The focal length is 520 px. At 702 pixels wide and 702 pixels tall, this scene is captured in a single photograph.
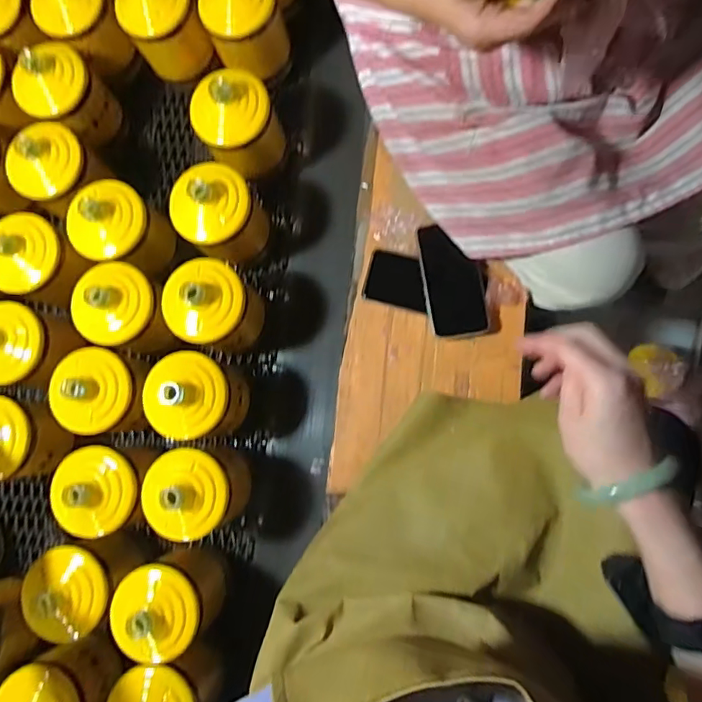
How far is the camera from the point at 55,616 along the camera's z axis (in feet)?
1.838

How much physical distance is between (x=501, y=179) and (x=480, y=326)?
186 mm

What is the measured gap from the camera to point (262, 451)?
0.716 metres

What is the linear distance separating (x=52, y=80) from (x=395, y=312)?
54.0 centimetres

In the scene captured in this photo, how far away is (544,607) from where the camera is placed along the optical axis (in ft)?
1.801

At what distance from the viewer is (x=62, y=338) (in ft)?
2.133

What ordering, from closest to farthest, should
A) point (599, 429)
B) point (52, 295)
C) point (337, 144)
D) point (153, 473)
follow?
1. point (599, 429)
2. point (153, 473)
3. point (52, 295)
4. point (337, 144)

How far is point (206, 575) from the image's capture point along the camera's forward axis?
0.668 m

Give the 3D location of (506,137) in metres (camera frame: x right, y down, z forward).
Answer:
(0.178, -0.244, 0.592)

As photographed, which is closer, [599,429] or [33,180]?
[599,429]

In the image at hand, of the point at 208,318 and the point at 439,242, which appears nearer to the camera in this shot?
the point at 208,318

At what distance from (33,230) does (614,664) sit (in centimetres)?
80.3

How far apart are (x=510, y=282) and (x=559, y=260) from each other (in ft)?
0.250

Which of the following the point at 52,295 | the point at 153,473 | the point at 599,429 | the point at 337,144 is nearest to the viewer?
the point at 599,429

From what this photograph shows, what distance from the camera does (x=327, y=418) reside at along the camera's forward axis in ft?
2.340

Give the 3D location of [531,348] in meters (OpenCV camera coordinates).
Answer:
(0.147, -0.002, 0.422)

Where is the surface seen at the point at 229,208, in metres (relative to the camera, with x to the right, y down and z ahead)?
(-0.143, -0.168, 0.614)

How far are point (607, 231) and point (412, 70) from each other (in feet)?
0.963

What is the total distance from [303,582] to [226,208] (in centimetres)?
43.2

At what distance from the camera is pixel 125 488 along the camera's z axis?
0.588 m

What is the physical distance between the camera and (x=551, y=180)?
0.600 meters

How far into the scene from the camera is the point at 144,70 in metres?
0.783

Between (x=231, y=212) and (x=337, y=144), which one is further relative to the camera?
(x=337, y=144)
